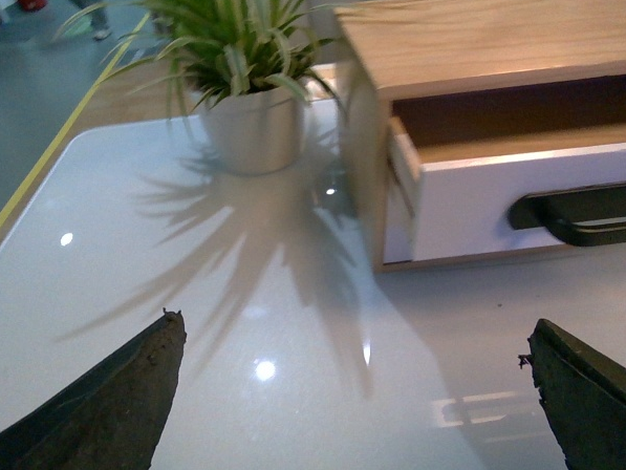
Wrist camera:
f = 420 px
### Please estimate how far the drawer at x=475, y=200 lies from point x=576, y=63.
15.6 centimeters

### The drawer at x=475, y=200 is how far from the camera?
27.0 centimeters

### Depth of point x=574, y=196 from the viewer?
26.8 centimeters

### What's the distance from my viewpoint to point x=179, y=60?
53.2 centimeters

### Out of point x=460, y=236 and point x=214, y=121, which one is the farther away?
point x=214, y=121

